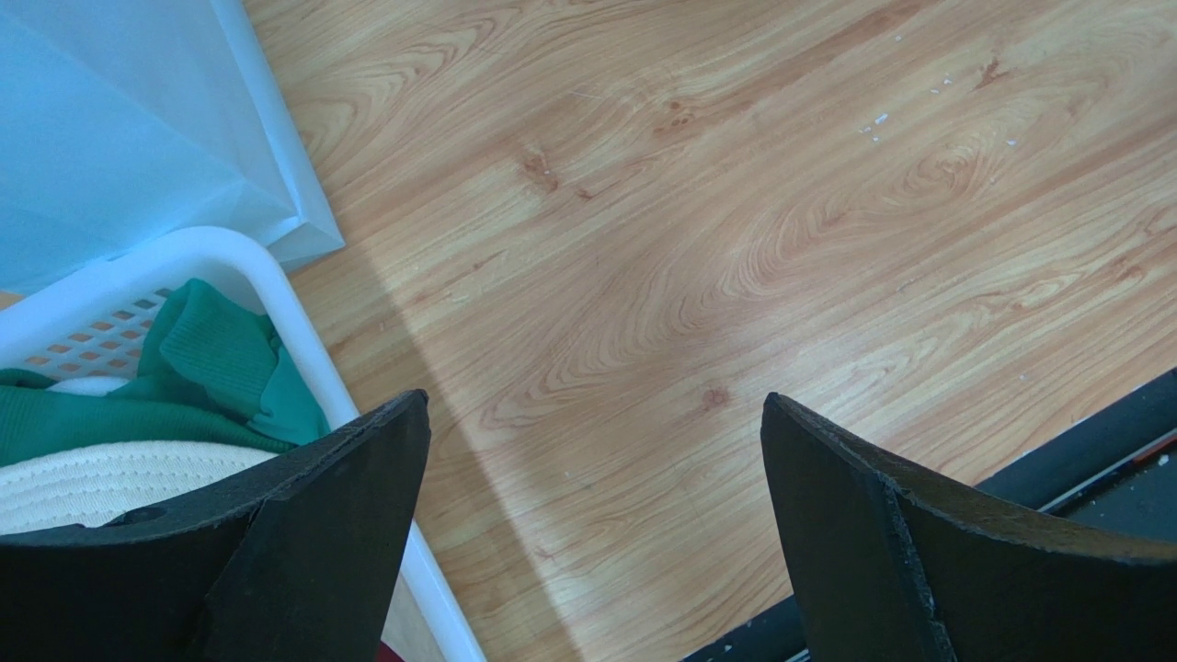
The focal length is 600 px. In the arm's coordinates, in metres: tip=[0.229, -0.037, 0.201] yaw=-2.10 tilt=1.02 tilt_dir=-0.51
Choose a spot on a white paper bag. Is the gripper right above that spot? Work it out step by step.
White paper bag: pixel (153, 148)
Where the gripper would land: (605, 417)
Gap right in the image ≈ -0.157 m
Gap up in the image ≈ 0.092 m
Image right, in the arm's axes = (cos(yaw), sin(yaw)) = (cos(-2.10), sin(-2.10)) = (-0.505, -0.863)
Image up, in the arm's axes = (-sin(yaw), cos(yaw)) = (0.863, -0.505)
Move = gap right × image right + gap up × image up = -0.157 × (-0.505, -0.863) + 0.092 × (0.863, -0.505) = (0.159, 0.089) m
Goal = tip + move = (0.229, -0.037) + (0.159, 0.089) = (0.388, 0.052) m
Length of the move = √(0.159² + 0.089²) = 0.182 m
Lined up (within 0.02 m)? 0.182 ≥ 0.02, so no
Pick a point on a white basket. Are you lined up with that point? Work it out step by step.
White basket: pixel (75, 327)
Where the gripper would land: (605, 417)
Gap right in the image ≈ -0.224 m
Gap up in the image ≈ 0.036 m
Image right, in the arm's axes = (cos(yaw), sin(yaw)) = (cos(-2.10), sin(-2.10)) = (-0.505, -0.863)
Image up, in the arm's axes = (-sin(yaw), cos(yaw)) = (0.863, -0.505)
Move = gap right × image right + gap up × image up = -0.224 × (-0.505, -0.863) + 0.036 × (0.863, -0.505) = (0.144, 0.175) m
Goal = tip + move = (0.229, -0.037) + (0.144, 0.175) = (0.373, 0.138) m
Length of the move = √(0.144² + 0.175²) = 0.227 m
Lined up (within 0.02 m)? 0.227 ≥ 0.02, so no
